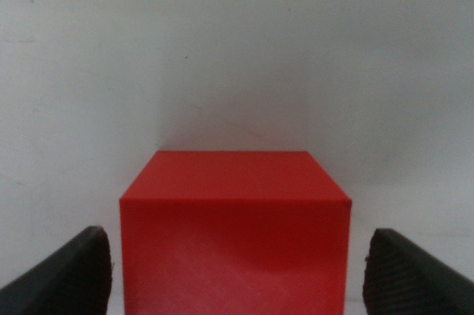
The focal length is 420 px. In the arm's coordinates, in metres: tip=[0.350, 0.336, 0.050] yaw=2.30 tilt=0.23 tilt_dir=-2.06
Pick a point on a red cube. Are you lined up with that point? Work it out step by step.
Red cube: pixel (236, 235)
Where the gripper would land: (237, 258)
Offset right in the picture ~ -0.001 m
Offset up in the picture ~ 0.014 m
Picture right, in the arm's axes = (cos(yaw), sin(yaw)) = (cos(2.30), sin(2.30)) = (-0.666, 0.746)
Picture up, in the arm's axes = (-sin(yaw), cos(yaw)) = (-0.746, -0.666)
Move = offset right * picture right + offset up * picture up = -0.001 * (-0.666, 0.746) + 0.014 * (-0.746, -0.666) = (-0.010, -0.010) m
Target = tip + move = (0.350, 0.336) + (-0.010, -0.010) = (0.340, 0.326) m
Length of the move = sqrt((-0.010)**2 + (-0.010)**2) = 0.014 m
Lined up (within 0.02 m)? 0.014 < 0.02, so yes
